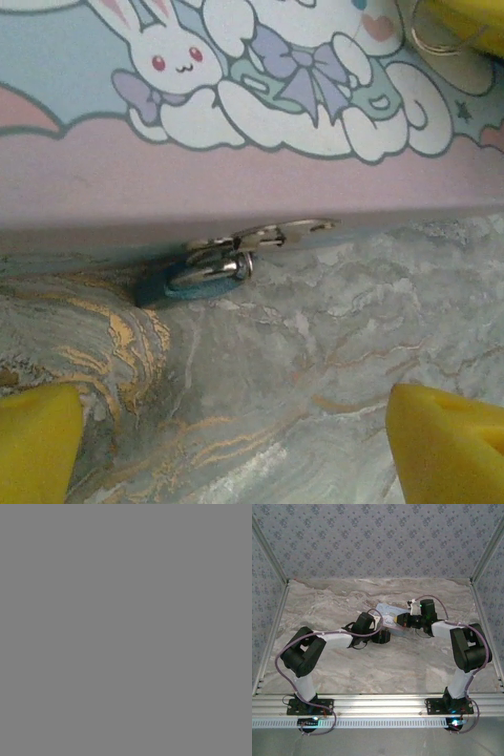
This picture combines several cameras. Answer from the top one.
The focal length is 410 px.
For the arm to point straight at the pale blue cartoon tin at (203,157), its up/down shift in the gripper's own frame is 6 cm up.
